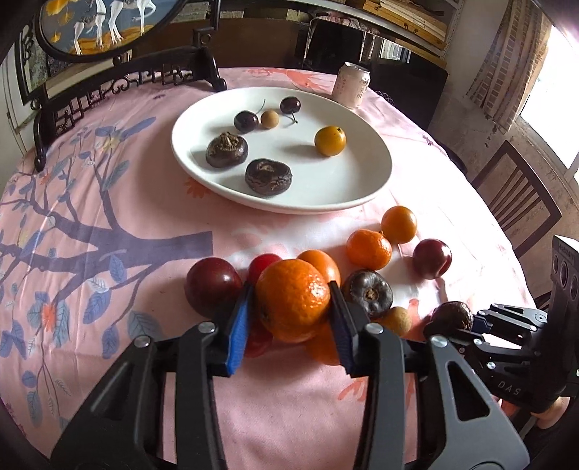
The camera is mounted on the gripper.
### Width across the big orange at x=292, y=293, please. Measure in cm. Round it. Say it as you would aloud.
four centimetres

### The dark fruit at x=364, y=287 is how far from the big orange at x=292, y=293 in cm? Round it. Say it as you would aloud.
eight centimetres

### what depth is the white plate at
Measure in cm. Round it. Say it as you would aloud.
twenty-three centimetres

### Quick one: depth of the dark fruit at x=364, y=287 in cm? Round it. Say it as you would aloud.
fifteen centimetres

### Estimate the distance between the camera and the red tomato-like fruit at x=214, y=284. Measure in cm. Round it. Say it as you would aloud.
twelve centimetres

### Depth estimate for the big orange at x=292, y=293, please. Measure in cm. Round it. Say it as you would aloud.
ten centimetres

